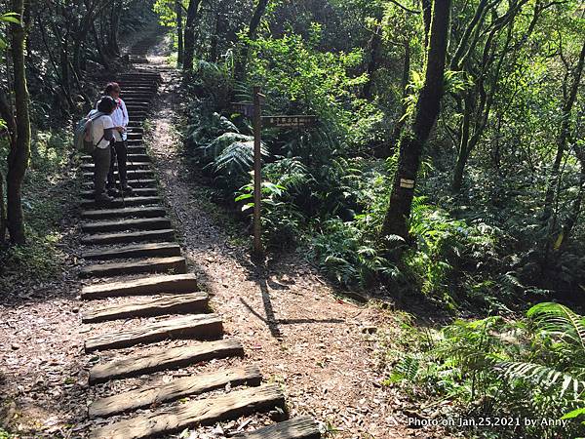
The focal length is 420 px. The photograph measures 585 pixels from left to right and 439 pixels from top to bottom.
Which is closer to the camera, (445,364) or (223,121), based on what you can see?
(445,364)

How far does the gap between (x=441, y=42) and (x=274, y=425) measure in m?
5.90

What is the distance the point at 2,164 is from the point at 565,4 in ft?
47.7

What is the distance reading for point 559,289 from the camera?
869 cm

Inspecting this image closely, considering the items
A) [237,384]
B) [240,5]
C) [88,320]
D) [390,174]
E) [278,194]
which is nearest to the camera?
[237,384]

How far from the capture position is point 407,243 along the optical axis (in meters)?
7.58

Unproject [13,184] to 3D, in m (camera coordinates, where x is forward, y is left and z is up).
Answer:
(5.80, 3.86, 0.48)

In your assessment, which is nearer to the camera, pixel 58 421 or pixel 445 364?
pixel 58 421

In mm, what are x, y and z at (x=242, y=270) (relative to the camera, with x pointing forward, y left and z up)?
(7094, 847, -863)

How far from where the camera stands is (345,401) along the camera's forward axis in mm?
4266

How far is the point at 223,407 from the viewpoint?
362cm

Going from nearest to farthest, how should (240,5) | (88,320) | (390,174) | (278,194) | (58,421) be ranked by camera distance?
(58,421) → (88,320) → (278,194) → (390,174) → (240,5)

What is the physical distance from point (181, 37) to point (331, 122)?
15.8m

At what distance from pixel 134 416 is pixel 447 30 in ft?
21.4

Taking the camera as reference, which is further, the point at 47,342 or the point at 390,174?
the point at 390,174

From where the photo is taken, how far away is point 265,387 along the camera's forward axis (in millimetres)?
3965

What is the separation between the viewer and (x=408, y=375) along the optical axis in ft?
14.9

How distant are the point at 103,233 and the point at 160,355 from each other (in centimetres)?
368

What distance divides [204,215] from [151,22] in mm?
35674

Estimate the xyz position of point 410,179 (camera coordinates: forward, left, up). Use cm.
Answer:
(719, -203, 68)

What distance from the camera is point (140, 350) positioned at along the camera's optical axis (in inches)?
173

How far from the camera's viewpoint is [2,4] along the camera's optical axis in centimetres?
853

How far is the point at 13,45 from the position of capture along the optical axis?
17.8ft
